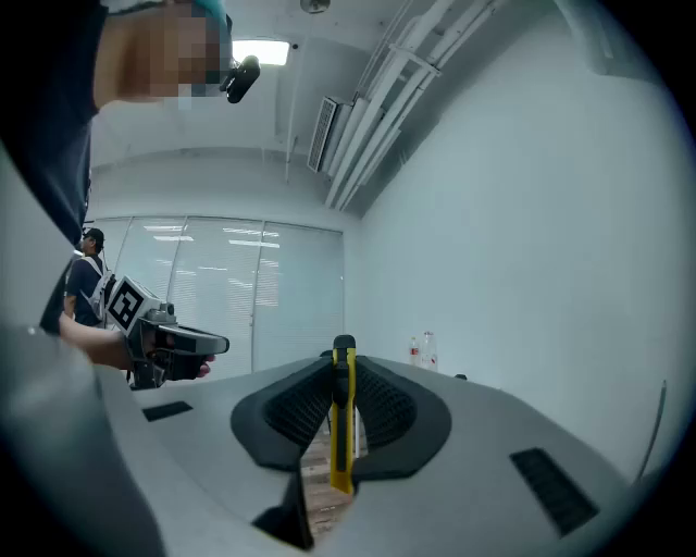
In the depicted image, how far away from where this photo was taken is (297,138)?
6.118 feet

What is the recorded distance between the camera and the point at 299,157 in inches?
88.03

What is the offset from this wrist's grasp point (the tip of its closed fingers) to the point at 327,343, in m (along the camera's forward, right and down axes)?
(1.824, -0.231, 0.768)

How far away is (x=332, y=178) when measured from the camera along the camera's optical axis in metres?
2.364

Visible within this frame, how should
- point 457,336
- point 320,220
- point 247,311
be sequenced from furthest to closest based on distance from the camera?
point 320,220, point 247,311, point 457,336

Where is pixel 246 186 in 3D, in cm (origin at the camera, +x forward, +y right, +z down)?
(201.0, -147.9, -132.1)

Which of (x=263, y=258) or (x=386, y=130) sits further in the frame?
(x=263, y=258)

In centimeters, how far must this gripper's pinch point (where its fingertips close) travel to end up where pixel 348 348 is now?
1.5

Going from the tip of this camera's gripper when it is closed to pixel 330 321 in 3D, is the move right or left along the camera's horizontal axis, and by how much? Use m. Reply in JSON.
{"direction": "left", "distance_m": 0.208}

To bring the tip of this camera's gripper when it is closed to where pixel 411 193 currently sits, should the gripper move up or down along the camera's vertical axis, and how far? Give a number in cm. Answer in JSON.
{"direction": "up", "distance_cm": 84.2}

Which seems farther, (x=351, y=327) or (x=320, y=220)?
(x=320, y=220)

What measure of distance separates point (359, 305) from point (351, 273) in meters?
0.441

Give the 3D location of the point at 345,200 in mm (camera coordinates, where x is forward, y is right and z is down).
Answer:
(2232, -28, -1090)

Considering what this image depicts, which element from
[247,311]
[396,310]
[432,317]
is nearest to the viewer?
[432,317]

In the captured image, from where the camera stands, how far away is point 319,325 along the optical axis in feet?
6.406

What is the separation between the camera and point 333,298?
6.866ft

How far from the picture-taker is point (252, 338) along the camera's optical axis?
5.475 feet

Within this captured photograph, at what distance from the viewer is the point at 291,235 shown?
6.932 feet

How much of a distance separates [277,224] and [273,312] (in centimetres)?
116.3

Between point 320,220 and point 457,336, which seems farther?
point 320,220

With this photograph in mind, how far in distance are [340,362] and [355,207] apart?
2709 mm

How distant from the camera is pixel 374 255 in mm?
2021

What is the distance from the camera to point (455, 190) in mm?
945

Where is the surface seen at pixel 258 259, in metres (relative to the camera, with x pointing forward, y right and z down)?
(1.888, -1.104, -0.213)

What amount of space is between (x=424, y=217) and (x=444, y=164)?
0.448m

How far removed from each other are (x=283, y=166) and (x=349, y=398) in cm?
304.3

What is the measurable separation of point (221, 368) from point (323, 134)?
2.803 m
